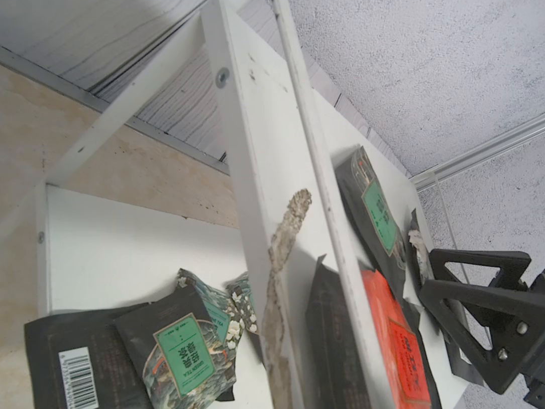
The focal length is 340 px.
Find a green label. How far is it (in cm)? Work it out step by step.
Location: (180, 339)
Endpoints: (173, 323), (199, 384)
Size in pixels = sqrt((199 - 173)**2 + (384 - 323)**2) = 66 px
True size ~ 4.8 cm
Depth = focal length * true size / size in pixels = 340 * 4.8 / 66 = 24.7 cm
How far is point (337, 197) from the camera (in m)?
0.10
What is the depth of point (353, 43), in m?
0.50
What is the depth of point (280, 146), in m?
0.14
